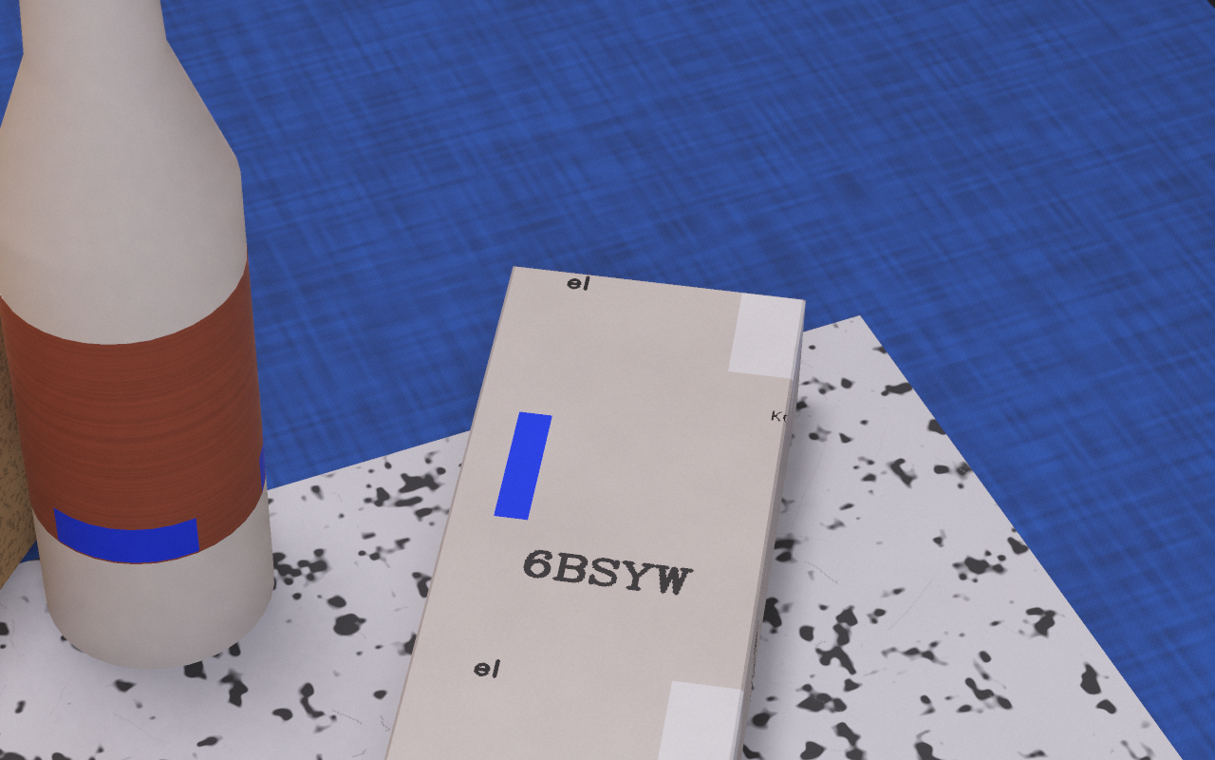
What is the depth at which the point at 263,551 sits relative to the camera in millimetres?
806

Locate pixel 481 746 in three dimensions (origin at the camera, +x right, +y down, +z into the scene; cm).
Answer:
(-3.0, 8.6, 73.8)

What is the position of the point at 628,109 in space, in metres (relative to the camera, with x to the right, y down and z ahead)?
(0.007, -0.084, 0.971)

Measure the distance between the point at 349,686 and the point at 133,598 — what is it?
0.060 meters

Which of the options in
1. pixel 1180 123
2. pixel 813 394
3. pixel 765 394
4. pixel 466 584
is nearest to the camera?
pixel 466 584

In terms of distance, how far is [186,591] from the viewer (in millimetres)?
786

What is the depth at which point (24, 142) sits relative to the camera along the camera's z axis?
70.2 centimetres

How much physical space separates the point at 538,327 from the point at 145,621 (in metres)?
0.134

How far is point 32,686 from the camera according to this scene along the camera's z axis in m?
0.799

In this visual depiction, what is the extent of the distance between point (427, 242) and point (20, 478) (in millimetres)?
163

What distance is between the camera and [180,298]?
0.721 metres

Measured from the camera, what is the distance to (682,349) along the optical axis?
837 mm

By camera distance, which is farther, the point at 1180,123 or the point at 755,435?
the point at 1180,123

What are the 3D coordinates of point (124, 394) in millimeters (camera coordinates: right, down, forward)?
(-114, 3, 735)

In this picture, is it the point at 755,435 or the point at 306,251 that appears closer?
the point at 755,435

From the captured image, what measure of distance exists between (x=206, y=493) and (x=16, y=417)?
6.6 cm

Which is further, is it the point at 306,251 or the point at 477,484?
the point at 306,251

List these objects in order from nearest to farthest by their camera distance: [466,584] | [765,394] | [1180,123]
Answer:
[466,584] < [765,394] < [1180,123]

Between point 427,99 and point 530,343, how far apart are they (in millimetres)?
160

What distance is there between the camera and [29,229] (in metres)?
0.708

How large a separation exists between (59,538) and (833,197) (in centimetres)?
27.9

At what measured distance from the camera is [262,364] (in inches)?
34.88

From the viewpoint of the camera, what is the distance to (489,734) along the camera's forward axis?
74.0 centimetres
